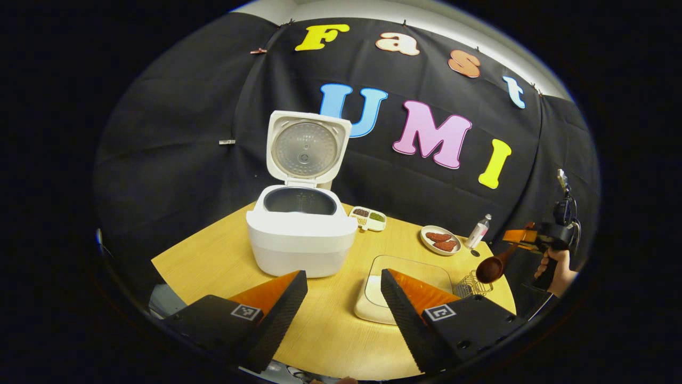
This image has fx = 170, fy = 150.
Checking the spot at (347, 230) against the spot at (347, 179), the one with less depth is the spot at (347, 230).
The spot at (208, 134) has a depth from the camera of 0.654 meters.
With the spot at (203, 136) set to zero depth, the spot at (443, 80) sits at -0.086 meters.
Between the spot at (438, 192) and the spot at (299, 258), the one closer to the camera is the spot at (299, 258).
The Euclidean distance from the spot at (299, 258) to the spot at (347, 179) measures 0.620 meters.
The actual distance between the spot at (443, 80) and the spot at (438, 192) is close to 0.676 meters.
